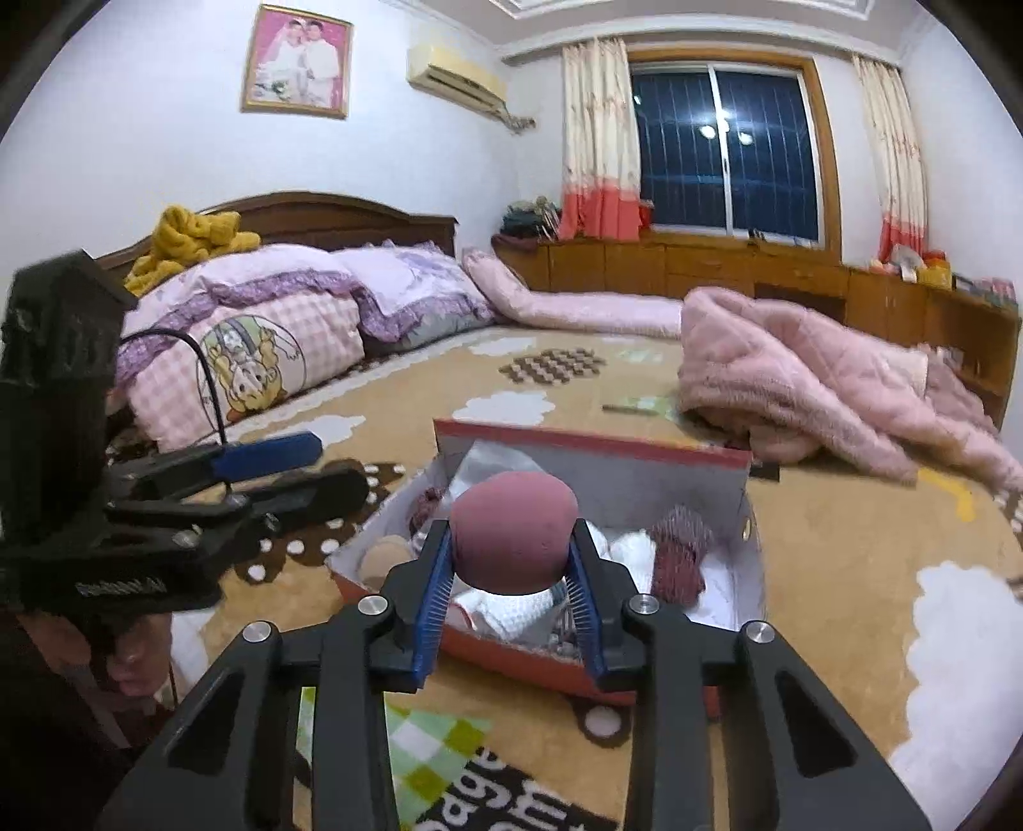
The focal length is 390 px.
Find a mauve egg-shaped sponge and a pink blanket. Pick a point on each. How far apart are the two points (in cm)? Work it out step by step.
Mauve egg-shaped sponge: at (513, 523), depth ≈ 10.3 cm
Pink blanket: at (772, 371), depth ≈ 39.7 cm
Offset in the image plane ≈ 32.9 cm
Depth offset = 39.7 - 10.3 = 29.4 cm
Distance = sqrt(offset in the image plane^2 + depth offset^2) = sqrt(32.9^2 + 29.4^2) = 44.1 cm
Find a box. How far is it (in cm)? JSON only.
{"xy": [626, 483], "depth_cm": 30.4}
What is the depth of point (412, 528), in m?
0.32
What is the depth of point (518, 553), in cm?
10.1
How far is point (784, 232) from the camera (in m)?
1.97
